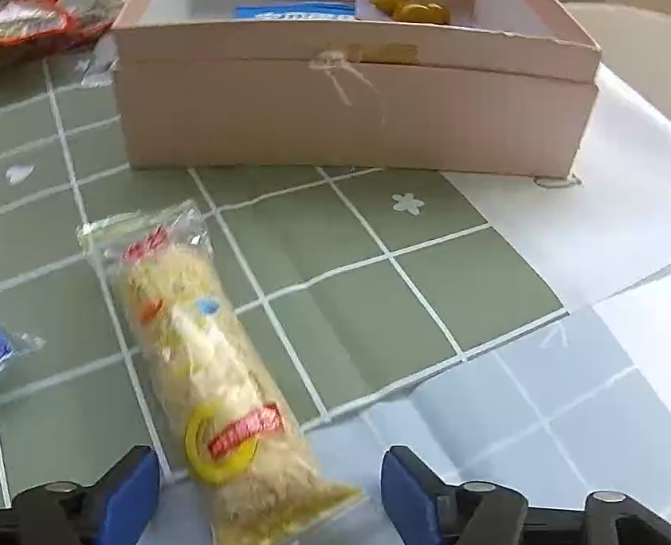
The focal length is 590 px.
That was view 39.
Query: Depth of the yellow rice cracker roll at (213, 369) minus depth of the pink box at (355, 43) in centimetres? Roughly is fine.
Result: -6 centimeters
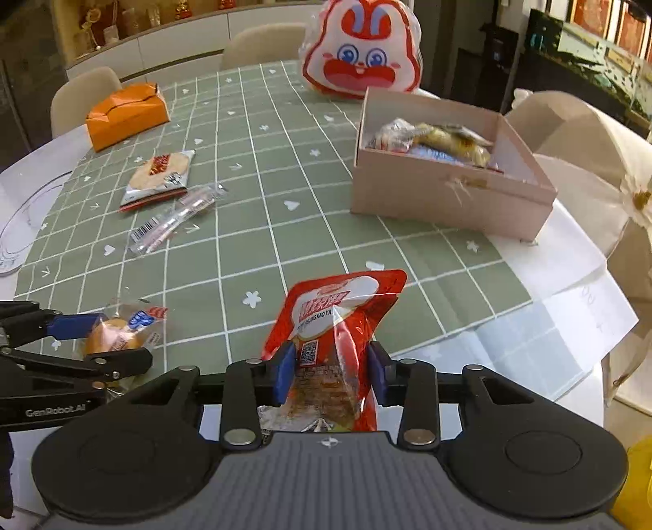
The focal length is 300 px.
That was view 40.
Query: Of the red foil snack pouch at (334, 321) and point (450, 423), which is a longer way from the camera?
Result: point (450, 423)
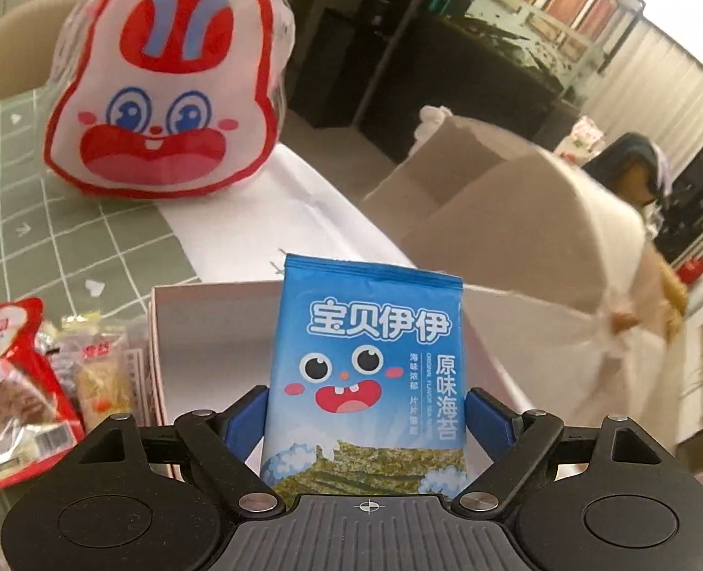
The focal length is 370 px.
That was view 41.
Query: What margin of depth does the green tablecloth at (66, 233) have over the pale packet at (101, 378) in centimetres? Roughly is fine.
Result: 8 centimeters
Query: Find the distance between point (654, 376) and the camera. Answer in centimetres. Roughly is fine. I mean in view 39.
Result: 19 centimeters
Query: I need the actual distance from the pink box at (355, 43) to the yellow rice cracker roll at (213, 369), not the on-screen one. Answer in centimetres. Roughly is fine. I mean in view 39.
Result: 13 centimeters
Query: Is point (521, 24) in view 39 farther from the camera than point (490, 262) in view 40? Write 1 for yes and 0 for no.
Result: 1
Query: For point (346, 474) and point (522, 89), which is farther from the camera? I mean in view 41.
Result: point (522, 89)
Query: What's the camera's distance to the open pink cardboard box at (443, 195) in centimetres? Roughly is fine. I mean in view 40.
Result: 25 centimeters
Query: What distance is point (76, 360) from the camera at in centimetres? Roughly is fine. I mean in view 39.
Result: 18 centimeters
